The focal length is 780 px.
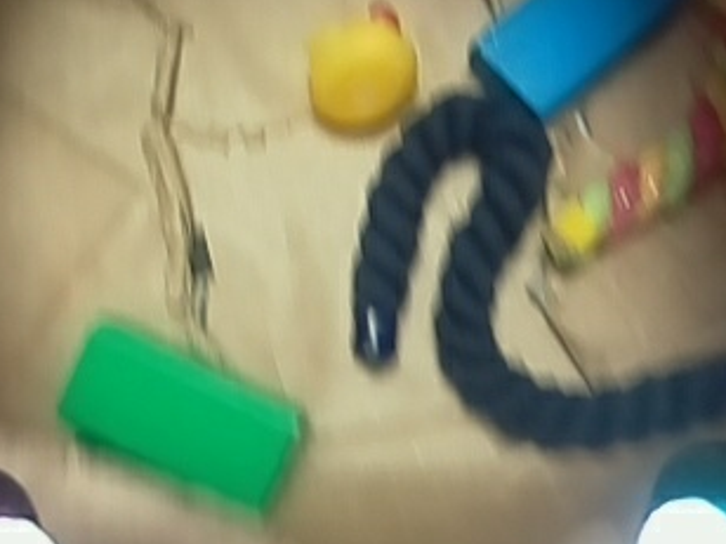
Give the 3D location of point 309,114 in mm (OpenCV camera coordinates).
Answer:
(-15, -46, 227)

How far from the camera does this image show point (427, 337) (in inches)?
8.60

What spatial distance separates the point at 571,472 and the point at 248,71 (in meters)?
0.145

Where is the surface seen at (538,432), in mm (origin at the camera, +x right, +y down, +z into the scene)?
(47, 43, 212)

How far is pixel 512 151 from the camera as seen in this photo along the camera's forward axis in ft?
0.705

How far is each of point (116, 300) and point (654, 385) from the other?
150 mm

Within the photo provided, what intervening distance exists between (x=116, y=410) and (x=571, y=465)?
0.397ft

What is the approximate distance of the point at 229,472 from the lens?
0.199 m

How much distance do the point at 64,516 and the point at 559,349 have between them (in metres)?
0.149

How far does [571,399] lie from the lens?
0.212 meters

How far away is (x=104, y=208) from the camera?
0.729 ft

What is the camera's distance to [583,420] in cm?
21.1

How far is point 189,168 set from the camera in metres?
0.225

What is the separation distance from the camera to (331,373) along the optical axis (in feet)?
0.713

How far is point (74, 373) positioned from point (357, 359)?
0.250 ft

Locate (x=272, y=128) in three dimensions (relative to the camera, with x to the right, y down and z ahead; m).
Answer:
(-0.026, -0.042, 0.227)

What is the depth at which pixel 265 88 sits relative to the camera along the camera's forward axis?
228 mm

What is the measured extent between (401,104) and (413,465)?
3.95 inches
